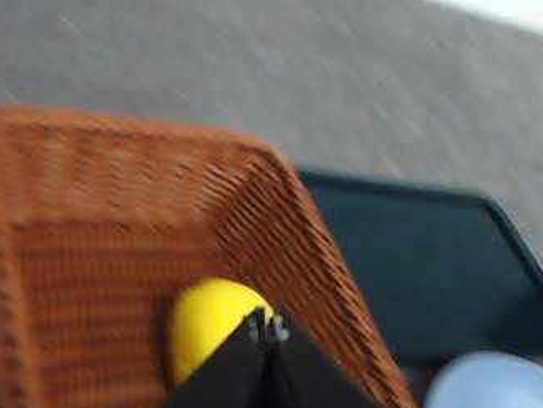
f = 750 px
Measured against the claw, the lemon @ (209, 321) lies left.
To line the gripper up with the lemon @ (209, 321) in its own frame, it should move 27 millimetres to the left and 109 millimetres down.
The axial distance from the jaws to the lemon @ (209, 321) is 186 millimetres.
